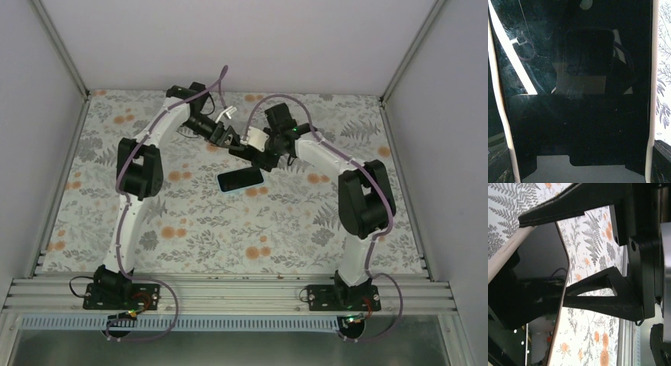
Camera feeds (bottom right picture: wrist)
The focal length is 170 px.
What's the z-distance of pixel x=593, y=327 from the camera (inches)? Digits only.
13.9
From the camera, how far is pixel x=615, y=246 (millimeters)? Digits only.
555
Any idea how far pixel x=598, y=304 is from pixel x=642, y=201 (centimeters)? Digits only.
8.4
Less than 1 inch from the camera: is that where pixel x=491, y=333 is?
No
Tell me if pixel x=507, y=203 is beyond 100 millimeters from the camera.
Yes
